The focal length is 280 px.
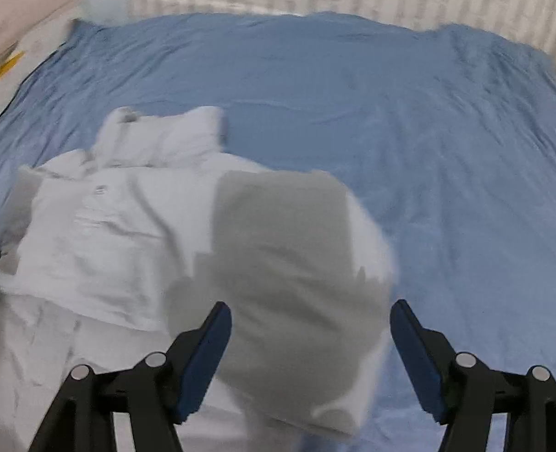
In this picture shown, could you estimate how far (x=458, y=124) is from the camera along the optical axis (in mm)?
423

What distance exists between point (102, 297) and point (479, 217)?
0.440 m

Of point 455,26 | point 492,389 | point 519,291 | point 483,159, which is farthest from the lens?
point 455,26

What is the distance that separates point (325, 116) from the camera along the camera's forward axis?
0.429 m

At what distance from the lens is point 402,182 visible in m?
0.343

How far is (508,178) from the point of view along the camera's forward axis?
34.6cm

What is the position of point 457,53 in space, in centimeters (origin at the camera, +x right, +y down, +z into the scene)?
(51.9, -52.4, 60.1)

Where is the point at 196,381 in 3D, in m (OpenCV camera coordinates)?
(-0.026, 0.047, 0.075)

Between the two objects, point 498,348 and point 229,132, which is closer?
point 498,348

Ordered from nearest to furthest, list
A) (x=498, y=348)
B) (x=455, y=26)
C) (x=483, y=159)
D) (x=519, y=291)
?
(x=498, y=348) → (x=519, y=291) → (x=483, y=159) → (x=455, y=26)

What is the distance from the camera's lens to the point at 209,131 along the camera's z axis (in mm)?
338

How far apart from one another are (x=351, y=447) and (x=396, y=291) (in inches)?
6.34

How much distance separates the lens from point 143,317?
8.19 inches

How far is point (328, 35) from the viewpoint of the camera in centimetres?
65.3

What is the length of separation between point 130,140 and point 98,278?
0.660ft

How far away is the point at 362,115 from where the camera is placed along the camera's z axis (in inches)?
16.83

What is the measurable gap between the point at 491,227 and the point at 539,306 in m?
0.130

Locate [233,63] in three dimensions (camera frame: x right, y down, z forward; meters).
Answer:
(-0.109, -0.369, 0.564)

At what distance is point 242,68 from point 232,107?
16.3cm

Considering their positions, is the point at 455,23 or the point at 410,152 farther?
the point at 455,23

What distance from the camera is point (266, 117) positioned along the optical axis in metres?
0.434

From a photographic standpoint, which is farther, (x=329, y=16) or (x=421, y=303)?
(x=329, y=16)

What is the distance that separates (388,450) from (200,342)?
22.2 cm
